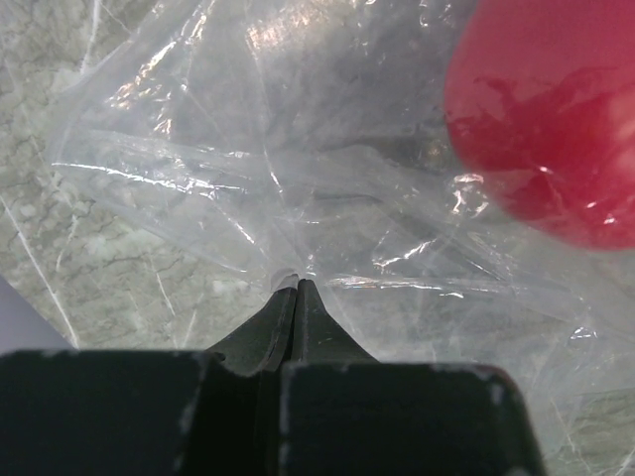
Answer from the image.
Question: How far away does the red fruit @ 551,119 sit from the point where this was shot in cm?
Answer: Looks like 11.1 centimeters.

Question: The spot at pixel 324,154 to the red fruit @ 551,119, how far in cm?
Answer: I get 8.3 centimeters.

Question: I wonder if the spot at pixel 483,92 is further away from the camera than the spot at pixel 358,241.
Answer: No.

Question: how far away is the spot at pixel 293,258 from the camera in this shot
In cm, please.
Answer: I'd say 19.5 centimeters.

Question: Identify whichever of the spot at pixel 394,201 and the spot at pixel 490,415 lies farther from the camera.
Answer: The spot at pixel 394,201 lies farther out.

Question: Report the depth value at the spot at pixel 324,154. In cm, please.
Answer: It's 16.3 centimeters away.

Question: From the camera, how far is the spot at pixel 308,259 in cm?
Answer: The spot at pixel 308,259 sits about 19.4 centimeters away.

